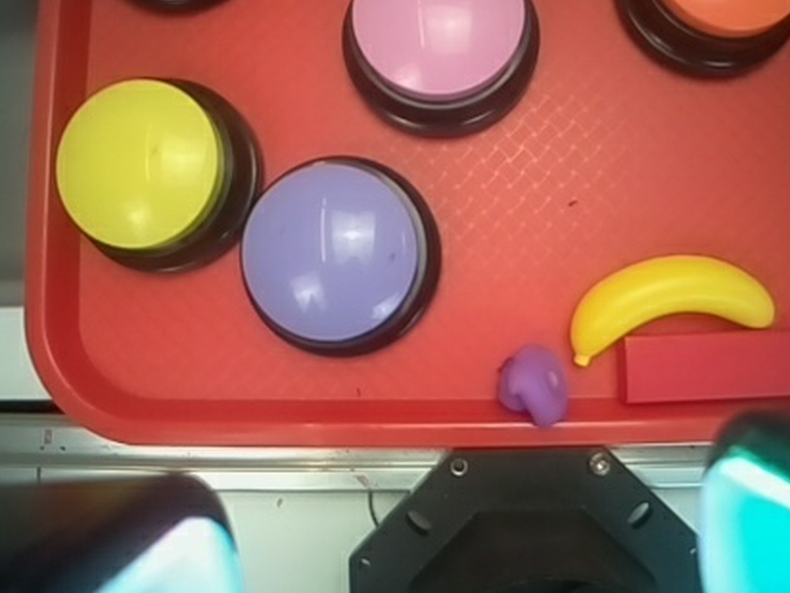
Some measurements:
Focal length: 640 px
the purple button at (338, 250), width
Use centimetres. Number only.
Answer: 7.5
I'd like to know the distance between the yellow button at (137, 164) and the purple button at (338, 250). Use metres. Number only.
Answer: 0.087
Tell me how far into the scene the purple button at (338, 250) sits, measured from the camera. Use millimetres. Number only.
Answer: 239
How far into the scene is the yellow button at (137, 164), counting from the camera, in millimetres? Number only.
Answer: 241
